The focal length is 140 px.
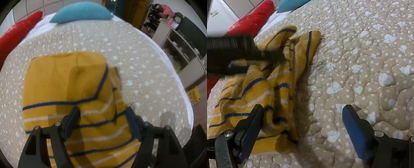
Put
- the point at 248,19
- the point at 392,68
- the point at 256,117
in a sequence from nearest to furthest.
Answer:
the point at 256,117, the point at 392,68, the point at 248,19

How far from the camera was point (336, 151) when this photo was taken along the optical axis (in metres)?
0.105

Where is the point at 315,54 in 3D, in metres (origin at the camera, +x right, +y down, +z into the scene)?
(0.008, -0.051, 0.225)

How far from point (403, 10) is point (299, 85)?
0.684 ft

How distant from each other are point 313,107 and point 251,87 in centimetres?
8.0

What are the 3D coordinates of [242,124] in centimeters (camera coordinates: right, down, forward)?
(-4.8, 3.1, 8.5)

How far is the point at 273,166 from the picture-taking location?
0.416 feet

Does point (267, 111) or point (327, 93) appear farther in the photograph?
point (327, 93)

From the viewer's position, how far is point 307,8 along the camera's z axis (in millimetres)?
438

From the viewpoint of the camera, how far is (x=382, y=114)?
10.2 cm

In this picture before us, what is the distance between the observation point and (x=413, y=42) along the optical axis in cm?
11.7

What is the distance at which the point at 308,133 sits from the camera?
13.5 cm

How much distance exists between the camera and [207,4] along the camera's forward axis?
0.097 meters

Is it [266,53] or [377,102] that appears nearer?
[377,102]

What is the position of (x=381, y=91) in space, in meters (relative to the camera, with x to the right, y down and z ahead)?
(0.067, 0.009, 0.115)

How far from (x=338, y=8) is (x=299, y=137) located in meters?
0.316

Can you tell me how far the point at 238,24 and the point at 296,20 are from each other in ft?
2.136

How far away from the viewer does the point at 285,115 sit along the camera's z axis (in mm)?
132

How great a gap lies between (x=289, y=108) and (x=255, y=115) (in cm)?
4.8

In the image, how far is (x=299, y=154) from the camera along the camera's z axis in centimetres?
12.4

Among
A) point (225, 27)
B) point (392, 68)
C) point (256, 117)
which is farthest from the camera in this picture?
point (225, 27)

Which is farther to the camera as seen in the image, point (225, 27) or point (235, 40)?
point (225, 27)

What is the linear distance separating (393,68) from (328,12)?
27.5cm
